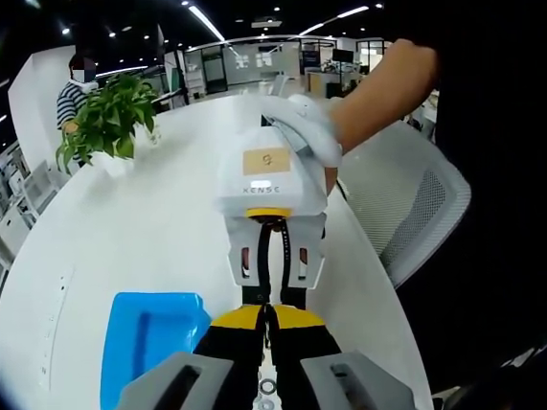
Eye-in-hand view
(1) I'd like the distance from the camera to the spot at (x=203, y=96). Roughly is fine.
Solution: about 5127 mm
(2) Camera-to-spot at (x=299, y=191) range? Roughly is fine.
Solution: about 103 mm
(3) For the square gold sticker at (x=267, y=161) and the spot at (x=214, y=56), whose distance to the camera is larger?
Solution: the spot at (x=214, y=56)
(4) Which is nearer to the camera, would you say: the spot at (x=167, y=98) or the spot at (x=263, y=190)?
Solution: the spot at (x=263, y=190)
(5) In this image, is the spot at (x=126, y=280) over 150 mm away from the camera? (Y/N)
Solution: Y
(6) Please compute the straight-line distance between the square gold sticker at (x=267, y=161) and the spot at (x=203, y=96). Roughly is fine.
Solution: about 6305 mm
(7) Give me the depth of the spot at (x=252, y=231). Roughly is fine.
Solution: about 167 mm
